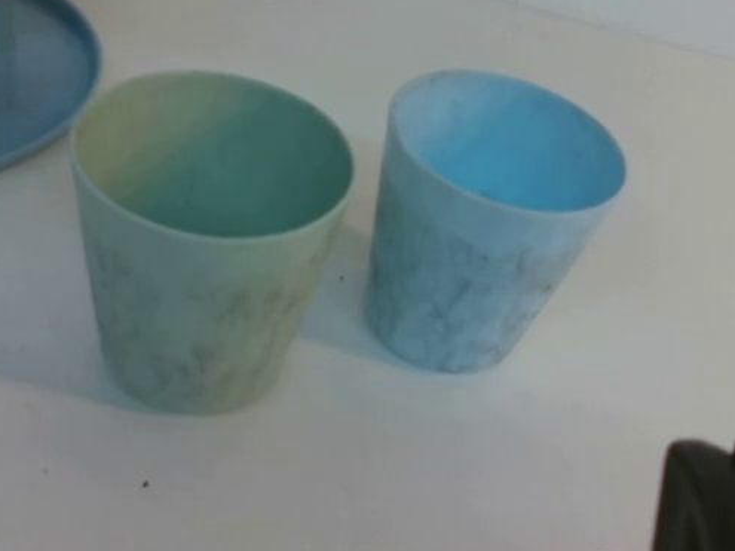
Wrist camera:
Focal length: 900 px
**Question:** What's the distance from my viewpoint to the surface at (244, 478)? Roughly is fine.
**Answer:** 28 centimeters.

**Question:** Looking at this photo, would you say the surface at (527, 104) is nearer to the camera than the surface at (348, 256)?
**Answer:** Yes.

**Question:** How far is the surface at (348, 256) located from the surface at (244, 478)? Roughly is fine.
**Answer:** 12 centimeters.

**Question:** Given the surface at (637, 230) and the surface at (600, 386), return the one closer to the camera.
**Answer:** The surface at (600, 386).

